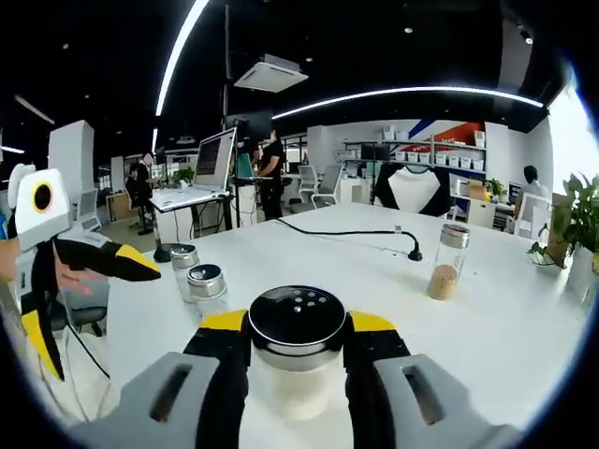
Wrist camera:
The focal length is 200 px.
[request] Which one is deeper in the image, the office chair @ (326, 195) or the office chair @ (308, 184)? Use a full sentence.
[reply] Of the pair the office chair @ (308, 184) and the office chair @ (326, 195), the one farther out is the office chair @ (308, 184).
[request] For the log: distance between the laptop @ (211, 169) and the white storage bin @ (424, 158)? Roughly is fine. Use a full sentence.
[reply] The 3D distance between the laptop @ (211, 169) and the white storage bin @ (424, 158) comes to 4.79 metres.
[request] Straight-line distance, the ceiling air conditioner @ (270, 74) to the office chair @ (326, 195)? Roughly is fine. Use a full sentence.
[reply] The straight-line distance between the ceiling air conditioner @ (270, 74) and the office chair @ (326, 195) is 2.13 metres.
